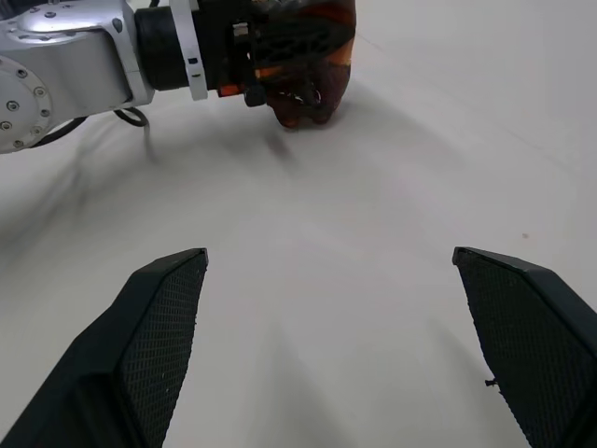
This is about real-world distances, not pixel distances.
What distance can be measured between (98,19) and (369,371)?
237mm

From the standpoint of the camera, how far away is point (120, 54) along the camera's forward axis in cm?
21.5

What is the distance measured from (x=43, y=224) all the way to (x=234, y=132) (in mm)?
153

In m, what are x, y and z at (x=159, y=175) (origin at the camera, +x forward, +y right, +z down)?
(0.274, -0.100, -0.036)

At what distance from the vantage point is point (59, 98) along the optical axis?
0.700 feet

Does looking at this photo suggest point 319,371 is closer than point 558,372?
No

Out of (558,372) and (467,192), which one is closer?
(558,372)

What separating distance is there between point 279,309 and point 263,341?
0.061 ft

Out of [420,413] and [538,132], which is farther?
[538,132]

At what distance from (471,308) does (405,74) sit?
277 mm

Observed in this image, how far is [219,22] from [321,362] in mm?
196

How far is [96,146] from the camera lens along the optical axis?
304 mm

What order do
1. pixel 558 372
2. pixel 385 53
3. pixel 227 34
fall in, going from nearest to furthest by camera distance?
pixel 558 372 < pixel 227 34 < pixel 385 53

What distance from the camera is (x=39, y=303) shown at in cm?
21.4

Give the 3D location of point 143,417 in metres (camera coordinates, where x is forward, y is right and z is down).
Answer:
(0.064, -0.026, 0.034)

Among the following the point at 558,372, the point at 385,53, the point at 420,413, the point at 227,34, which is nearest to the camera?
the point at 558,372

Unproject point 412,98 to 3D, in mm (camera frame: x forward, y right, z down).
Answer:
(299, 97, -103)

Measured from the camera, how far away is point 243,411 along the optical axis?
0.161m

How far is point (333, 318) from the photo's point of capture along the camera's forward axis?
0.612 feet

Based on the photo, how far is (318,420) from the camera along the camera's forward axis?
0.157 meters

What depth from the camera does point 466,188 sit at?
0.233 m

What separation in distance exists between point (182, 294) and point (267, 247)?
0.443ft

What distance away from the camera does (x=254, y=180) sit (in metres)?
0.259
